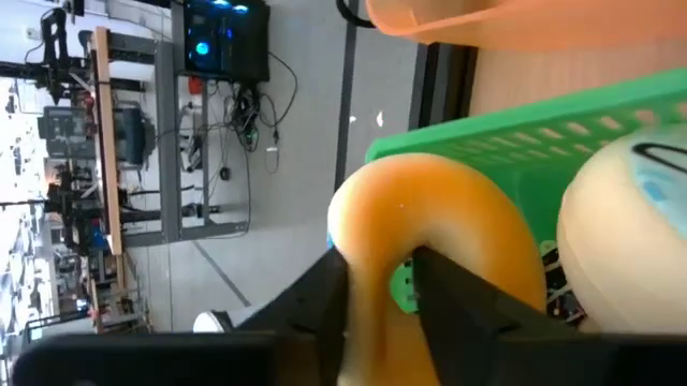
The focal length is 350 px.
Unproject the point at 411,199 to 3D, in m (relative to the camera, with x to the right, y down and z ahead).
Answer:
(0.019, 0.001, 0.099)

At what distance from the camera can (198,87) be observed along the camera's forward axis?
2221mm

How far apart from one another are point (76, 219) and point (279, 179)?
138.5 cm

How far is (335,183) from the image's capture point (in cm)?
162.5

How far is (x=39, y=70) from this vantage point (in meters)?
2.088

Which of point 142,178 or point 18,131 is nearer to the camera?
point 142,178

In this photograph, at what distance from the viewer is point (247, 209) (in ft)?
7.999

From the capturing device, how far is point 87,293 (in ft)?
15.346

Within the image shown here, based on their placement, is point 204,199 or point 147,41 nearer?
point 147,41

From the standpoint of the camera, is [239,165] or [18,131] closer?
[239,165]

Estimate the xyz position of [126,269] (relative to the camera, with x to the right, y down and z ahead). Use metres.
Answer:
(-3.288, 1.087, 5.148)

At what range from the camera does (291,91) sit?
1.869 m

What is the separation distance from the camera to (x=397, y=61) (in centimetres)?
127.4

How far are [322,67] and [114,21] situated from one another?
1657 millimetres

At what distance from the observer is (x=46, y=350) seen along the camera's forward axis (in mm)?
36

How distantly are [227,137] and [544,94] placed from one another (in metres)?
2.692

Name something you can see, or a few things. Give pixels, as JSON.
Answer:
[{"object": "green basket", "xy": [558, 138]}]

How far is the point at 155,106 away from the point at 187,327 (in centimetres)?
277.6
